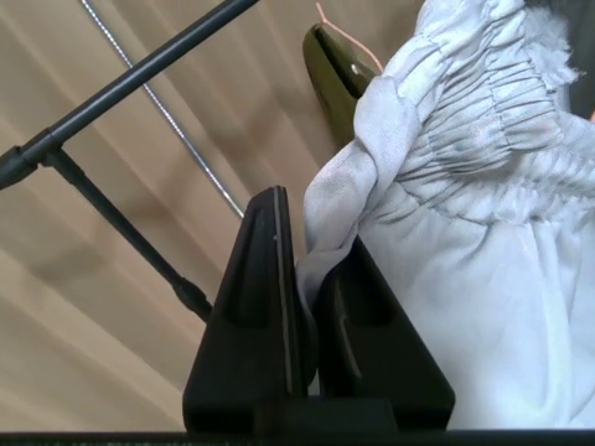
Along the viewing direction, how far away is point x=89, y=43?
63.8 centimeters
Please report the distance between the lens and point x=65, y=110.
68.2 centimeters
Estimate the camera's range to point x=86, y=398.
97.1 centimeters
